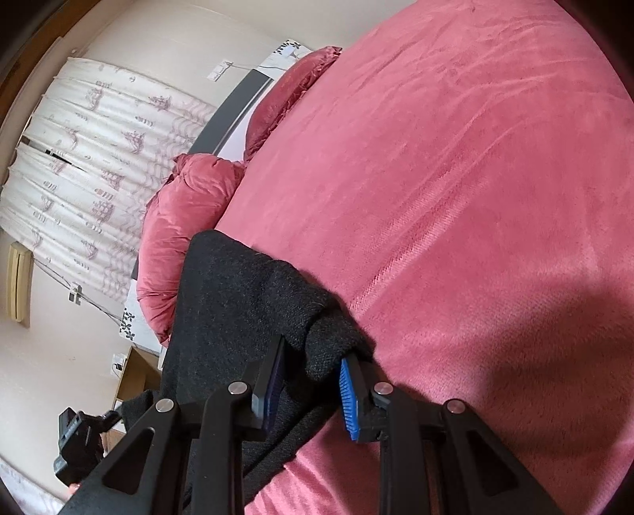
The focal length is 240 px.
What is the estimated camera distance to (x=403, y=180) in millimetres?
140

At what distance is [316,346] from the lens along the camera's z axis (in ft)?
0.386

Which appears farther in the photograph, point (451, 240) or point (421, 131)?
point (421, 131)

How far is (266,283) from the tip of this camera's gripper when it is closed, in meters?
0.058

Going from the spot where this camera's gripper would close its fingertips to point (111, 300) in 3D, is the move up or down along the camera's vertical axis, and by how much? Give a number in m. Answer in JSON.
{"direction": "down", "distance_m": 0.161}

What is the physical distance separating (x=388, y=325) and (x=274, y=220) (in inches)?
8.96

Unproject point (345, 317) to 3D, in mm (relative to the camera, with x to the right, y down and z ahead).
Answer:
(17, 22, 129)

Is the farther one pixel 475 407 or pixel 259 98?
pixel 259 98

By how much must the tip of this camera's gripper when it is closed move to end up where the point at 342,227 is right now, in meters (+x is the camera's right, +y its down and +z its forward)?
(0.020, -0.071, 0.044)

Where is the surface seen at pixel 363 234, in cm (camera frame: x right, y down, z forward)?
(3.2, -2.7, 15.2)

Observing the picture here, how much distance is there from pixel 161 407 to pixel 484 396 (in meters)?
0.114

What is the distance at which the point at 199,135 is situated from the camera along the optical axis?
1.448 m

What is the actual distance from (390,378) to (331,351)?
0.100 ft

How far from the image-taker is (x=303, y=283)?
15.1 centimetres

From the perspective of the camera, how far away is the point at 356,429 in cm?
6.8

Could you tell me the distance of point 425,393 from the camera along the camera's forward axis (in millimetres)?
84

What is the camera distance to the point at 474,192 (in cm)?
9.5

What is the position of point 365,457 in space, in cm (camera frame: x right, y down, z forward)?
(2.4, 8.4, 8.8)

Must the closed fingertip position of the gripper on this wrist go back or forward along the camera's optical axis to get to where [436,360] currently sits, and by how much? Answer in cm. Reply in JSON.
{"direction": "back", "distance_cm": 4.2}

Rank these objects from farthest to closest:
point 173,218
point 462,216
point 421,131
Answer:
point 173,218, point 421,131, point 462,216

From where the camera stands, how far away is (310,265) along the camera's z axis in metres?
0.189

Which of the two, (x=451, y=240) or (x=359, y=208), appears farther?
(x=359, y=208)

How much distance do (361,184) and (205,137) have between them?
181.5cm

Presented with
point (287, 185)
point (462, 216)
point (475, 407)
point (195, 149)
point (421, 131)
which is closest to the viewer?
point (475, 407)

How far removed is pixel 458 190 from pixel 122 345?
239.1 cm

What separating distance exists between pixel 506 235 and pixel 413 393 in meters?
0.077

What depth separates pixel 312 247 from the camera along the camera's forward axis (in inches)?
7.75
